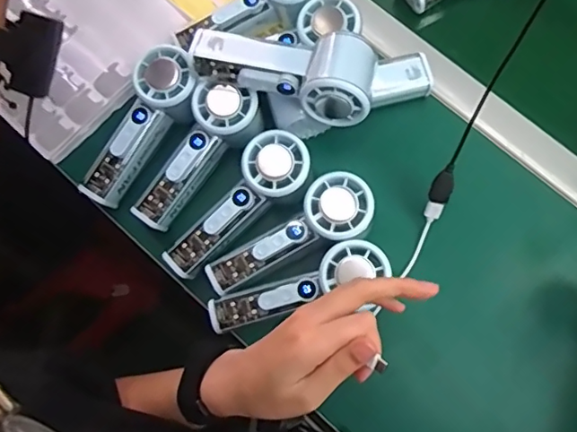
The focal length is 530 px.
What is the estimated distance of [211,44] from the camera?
44.2 centimetres

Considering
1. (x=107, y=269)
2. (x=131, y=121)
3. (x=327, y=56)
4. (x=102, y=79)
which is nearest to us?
(x=327, y=56)

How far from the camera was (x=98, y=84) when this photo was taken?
1.746ft

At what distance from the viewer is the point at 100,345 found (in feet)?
3.783

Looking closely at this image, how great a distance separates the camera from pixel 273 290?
440mm

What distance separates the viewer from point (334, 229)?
0.433 metres

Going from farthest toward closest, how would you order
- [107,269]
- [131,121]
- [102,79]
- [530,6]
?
[107,269], [530,6], [102,79], [131,121]

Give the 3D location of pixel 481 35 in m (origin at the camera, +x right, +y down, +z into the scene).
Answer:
(0.297, -0.278, 0.795)

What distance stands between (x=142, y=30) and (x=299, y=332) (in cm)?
38.3

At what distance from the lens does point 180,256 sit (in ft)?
1.516

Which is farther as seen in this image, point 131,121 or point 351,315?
point 131,121

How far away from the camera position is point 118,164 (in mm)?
483

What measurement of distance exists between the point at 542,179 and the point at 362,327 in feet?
0.873

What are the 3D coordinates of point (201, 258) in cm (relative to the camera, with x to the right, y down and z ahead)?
(-7.5, 3.7, 46.3)

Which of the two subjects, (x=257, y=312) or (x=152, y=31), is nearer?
(x=257, y=312)

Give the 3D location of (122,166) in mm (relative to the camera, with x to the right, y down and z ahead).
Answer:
(-148, -45, 485)

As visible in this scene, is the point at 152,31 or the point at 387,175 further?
the point at 152,31

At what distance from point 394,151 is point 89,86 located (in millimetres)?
304

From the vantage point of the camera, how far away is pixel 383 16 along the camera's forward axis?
55.0 cm

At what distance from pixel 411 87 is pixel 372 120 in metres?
0.049

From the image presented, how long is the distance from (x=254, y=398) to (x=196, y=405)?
57mm

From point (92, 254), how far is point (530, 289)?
841 millimetres

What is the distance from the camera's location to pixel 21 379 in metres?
1.101
